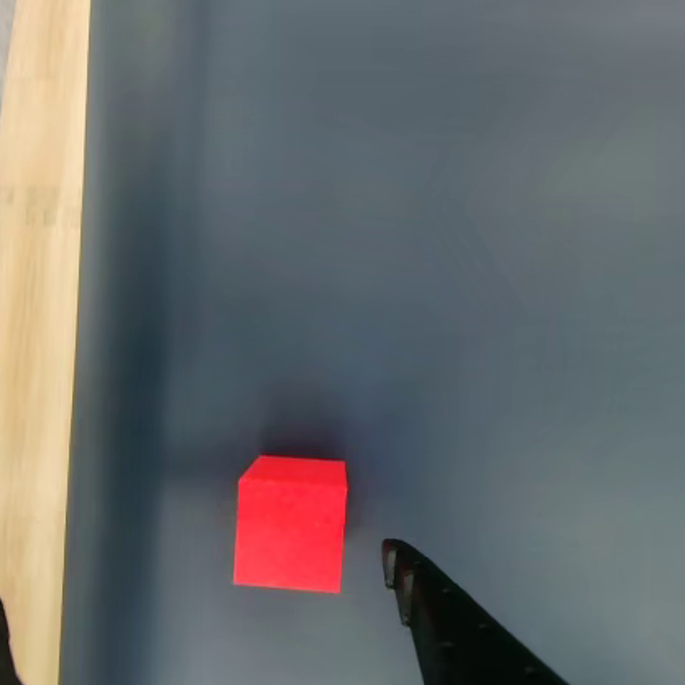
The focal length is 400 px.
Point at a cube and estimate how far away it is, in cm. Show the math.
Location: (291, 521)
Edge pixels: (237, 519), (344, 527)
Apparent size = √((344 − 237)² + (527 − 519)²) = 107 px
True size ≈ 3.2 cm
Depth = focal length × true size / apparent size = 400 × 3.2 / 107 = 12.0 cm
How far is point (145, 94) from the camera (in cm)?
14.9
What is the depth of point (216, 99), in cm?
14.8
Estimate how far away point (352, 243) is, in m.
0.15
